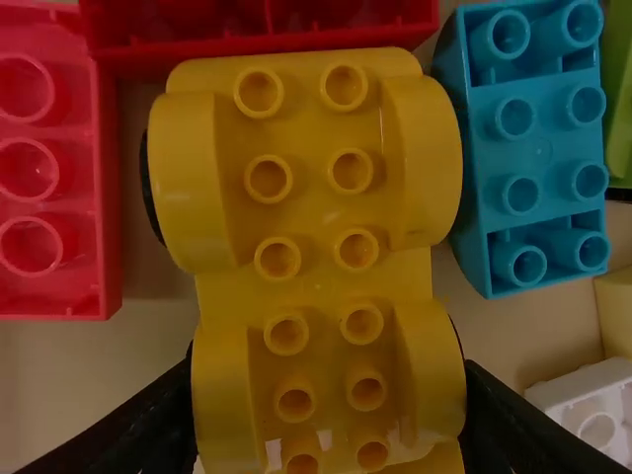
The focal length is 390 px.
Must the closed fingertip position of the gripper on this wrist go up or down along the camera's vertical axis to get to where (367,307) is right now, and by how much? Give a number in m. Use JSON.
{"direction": "up", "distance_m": 0.020}

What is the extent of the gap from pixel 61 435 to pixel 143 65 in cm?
9.7

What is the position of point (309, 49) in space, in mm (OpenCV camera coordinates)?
(-3, -41, 82)

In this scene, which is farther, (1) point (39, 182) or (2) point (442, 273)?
(2) point (442, 273)

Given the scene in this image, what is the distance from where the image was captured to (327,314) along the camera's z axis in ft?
0.276

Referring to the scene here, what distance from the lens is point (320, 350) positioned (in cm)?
8.5

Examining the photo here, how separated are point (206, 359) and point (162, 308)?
0.031 meters

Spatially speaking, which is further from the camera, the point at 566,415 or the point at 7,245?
the point at 566,415

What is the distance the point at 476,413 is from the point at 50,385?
0.105 meters

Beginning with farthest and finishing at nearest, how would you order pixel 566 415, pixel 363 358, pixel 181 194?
pixel 566 415 > pixel 363 358 > pixel 181 194

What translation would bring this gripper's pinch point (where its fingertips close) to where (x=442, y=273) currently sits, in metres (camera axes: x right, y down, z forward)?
(0.033, -0.025, 0.014)

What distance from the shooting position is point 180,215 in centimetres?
6.8

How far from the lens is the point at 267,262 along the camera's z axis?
0.078 m

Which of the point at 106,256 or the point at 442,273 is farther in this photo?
the point at 442,273

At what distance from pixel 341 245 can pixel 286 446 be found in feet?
0.156

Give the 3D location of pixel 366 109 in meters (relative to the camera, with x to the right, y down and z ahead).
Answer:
(0.008, -0.026, 0.076)

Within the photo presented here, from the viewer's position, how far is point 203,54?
0.260 feet

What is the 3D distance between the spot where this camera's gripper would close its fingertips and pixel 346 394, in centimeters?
0.9

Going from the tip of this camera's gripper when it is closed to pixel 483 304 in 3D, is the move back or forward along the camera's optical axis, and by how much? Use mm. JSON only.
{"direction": "forward", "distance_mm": 18}

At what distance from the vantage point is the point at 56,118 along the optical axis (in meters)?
0.081

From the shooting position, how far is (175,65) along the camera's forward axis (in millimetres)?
83

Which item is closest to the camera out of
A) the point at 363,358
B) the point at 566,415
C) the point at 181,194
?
the point at 181,194

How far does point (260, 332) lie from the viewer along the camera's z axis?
0.272 feet

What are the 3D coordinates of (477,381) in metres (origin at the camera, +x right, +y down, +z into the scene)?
(0.032, 0.029, 0.080)

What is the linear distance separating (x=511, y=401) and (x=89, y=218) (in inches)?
3.72

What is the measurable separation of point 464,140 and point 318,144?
3.4 cm

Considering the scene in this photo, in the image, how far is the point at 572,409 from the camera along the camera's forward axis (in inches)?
4.28
